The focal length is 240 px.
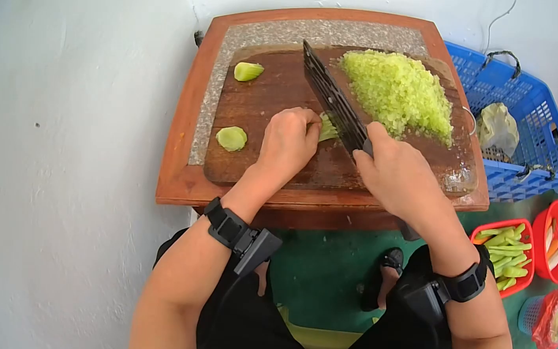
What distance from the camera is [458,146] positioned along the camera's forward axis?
0.322 m

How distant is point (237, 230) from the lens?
0.261 meters

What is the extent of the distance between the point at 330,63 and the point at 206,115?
0.244 meters

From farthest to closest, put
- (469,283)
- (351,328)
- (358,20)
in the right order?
(351,328)
(358,20)
(469,283)

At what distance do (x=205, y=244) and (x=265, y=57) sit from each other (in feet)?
1.147

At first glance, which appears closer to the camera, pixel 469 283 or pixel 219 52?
pixel 469 283

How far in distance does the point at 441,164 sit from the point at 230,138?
0.329 metres

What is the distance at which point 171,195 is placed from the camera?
0.388 meters

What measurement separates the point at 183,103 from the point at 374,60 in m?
0.366

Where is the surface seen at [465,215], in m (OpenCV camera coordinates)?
(0.672, 0.141, 0.678)

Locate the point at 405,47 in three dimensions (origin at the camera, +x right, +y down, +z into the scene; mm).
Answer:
(273, -290, 434)

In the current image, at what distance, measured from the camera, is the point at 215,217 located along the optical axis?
259mm

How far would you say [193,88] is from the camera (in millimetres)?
458

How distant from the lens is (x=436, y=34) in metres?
0.441

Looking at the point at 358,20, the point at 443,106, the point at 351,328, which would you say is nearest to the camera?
the point at 443,106

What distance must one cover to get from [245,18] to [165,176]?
1.403 ft

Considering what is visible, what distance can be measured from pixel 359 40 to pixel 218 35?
327 millimetres

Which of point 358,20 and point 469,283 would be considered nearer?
point 469,283

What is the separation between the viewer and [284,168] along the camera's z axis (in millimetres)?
277

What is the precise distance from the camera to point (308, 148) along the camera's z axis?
0.293m

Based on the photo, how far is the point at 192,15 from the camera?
0.567 m

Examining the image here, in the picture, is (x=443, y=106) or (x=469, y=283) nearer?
(x=469, y=283)

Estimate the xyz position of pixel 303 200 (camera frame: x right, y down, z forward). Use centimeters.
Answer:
(3.6, 3.9, 35.9)
